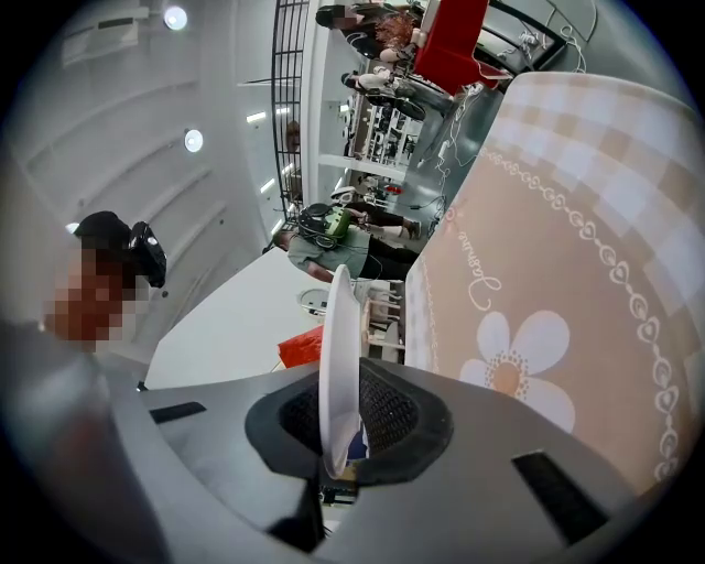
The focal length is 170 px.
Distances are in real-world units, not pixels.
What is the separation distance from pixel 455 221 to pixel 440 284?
0.472 feet

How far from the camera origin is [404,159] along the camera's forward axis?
12.189ft

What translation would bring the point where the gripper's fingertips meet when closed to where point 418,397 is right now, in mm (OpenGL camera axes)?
(35, 0, 45)

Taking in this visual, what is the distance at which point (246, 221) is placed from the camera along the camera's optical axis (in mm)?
5433

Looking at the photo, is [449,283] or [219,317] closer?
[449,283]

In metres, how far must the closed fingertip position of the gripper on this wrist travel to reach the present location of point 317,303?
2.514

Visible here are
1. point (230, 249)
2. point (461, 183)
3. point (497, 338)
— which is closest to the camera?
point (497, 338)

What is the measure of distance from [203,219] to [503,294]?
6524mm

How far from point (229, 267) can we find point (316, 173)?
15.769ft

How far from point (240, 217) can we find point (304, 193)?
2.747 m

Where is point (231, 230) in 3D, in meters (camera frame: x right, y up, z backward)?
(-4.429, 1.666, -5.101)

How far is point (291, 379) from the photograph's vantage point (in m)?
0.074

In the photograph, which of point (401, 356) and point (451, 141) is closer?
point (401, 356)

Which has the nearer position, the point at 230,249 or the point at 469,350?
the point at 469,350

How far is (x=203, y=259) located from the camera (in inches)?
175.02

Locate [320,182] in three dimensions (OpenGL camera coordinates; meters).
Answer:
(-0.987, 2.709, -4.334)

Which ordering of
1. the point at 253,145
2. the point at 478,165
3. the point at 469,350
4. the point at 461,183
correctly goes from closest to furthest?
the point at 469,350 → the point at 478,165 → the point at 461,183 → the point at 253,145

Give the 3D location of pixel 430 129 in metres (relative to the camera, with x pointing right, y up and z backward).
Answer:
(1.402, 2.735, -2.318)

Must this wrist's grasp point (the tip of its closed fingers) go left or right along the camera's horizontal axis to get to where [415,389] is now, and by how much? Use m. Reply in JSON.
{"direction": "right", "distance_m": 0.036}

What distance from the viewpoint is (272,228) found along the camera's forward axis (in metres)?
6.573

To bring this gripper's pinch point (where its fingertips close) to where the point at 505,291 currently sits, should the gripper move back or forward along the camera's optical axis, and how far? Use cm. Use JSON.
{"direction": "forward", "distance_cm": 6.7}

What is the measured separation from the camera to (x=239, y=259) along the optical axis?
5.892 metres

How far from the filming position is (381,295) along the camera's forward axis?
2.472 m

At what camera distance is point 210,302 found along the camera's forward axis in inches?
85.81

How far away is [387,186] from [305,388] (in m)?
4.759

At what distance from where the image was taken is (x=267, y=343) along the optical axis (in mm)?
2048

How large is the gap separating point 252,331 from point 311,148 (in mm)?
4191
